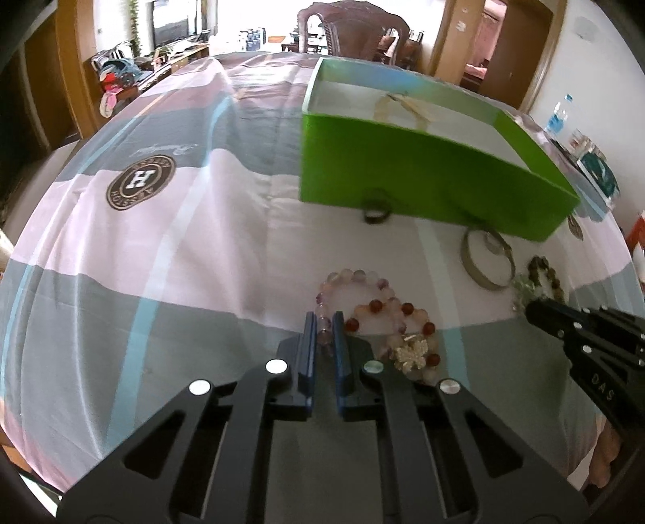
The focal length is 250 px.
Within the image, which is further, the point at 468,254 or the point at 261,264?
the point at 468,254

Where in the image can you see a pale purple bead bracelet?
(356, 277)

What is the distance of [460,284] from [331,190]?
0.382 ft

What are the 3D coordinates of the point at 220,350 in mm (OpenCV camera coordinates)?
(-56, 51, 119)

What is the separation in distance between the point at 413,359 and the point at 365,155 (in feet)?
0.41

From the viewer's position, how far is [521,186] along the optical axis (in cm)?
14.6

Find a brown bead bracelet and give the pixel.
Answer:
(544, 274)

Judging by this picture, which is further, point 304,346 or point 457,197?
point 457,197

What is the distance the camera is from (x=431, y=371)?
121mm

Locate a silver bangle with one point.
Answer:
(483, 258)

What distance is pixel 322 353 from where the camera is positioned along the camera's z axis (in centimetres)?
12.4

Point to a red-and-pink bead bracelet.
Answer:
[407,334]

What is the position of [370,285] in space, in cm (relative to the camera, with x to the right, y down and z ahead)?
(2.9, 1.9, 15.1)

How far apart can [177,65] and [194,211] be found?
4.00m

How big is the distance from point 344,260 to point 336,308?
3.4 centimetres

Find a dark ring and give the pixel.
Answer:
(377,212)

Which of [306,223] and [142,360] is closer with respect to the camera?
[142,360]

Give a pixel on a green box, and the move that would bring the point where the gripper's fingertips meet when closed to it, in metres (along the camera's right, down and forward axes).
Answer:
[423, 177], offset (0.070, -0.089, 0.026)

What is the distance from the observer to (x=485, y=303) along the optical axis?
15.3 centimetres

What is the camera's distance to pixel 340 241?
16.9 centimetres

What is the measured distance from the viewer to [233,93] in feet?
1.04

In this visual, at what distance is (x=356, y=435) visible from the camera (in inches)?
3.98

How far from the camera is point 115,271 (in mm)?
133
